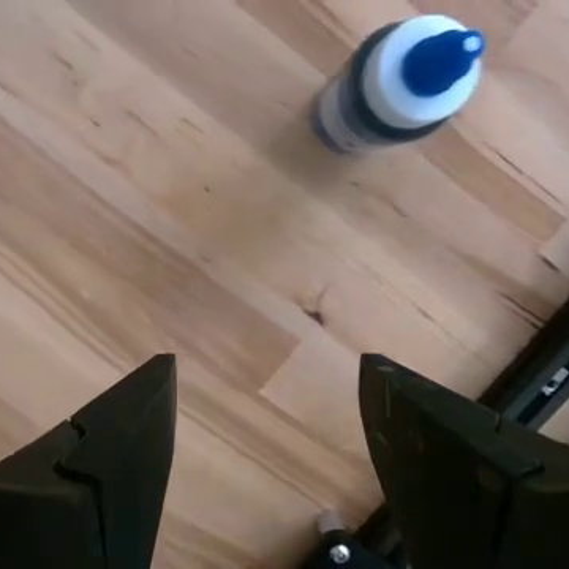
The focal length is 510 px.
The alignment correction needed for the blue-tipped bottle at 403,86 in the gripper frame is 3.7 cm right and 5.8 cm up.
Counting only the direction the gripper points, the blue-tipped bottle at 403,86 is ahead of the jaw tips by 4.8 cm.
